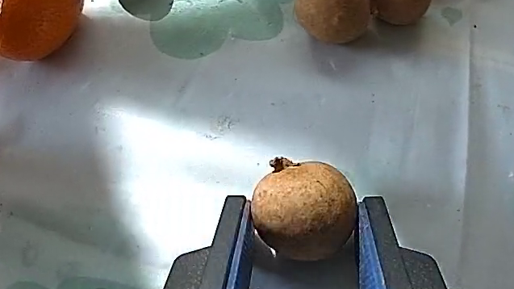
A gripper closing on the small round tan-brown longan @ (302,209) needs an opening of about 25mm.
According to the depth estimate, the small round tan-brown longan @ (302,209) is 109mm from the camera.
